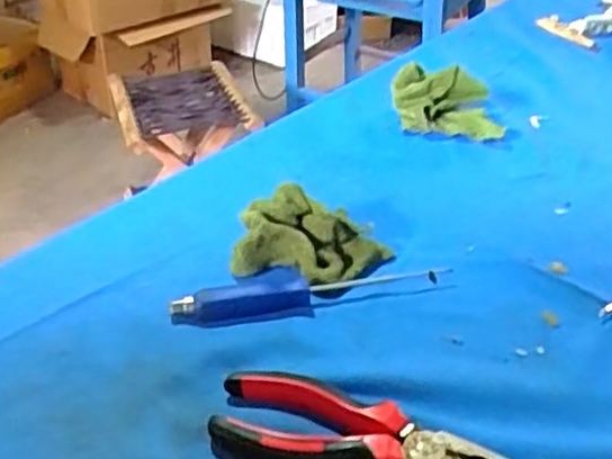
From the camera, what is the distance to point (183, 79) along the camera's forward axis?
167.3cm

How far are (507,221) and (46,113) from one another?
1.938 metres

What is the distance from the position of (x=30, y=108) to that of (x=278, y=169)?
1810mm

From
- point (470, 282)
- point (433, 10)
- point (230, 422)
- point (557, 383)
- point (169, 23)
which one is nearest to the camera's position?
point (230, 422)

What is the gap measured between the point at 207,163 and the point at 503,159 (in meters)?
0.267

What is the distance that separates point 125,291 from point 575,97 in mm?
527

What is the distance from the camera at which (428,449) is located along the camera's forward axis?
15.41 inches

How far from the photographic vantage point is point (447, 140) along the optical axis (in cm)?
71.0

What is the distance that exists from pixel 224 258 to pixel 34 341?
0.140 meters

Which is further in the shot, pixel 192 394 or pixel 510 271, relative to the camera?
pixel 510 271

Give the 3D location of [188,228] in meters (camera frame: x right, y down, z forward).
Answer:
(-0.091, 0.000, 0.591)

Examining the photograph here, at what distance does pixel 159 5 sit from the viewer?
227.2 centimetres

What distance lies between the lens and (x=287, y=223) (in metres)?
0.542

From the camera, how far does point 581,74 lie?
852mm

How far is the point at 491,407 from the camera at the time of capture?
1.433 feet

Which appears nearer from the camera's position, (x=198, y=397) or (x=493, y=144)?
(x=198, y=397)

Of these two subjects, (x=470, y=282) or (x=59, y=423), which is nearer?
(x=59, y=423)

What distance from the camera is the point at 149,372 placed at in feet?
1.508

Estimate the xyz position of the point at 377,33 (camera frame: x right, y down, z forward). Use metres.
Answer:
(0.235, -0.646, 2.483)

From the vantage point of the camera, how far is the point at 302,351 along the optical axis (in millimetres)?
468

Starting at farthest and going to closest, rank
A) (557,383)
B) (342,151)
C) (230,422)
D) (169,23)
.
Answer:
(169,23), (342,151), (557,383), (230,422)

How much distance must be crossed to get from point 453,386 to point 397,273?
10.6 centimetres

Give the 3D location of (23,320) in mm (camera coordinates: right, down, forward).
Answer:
(-184, 59, 499)
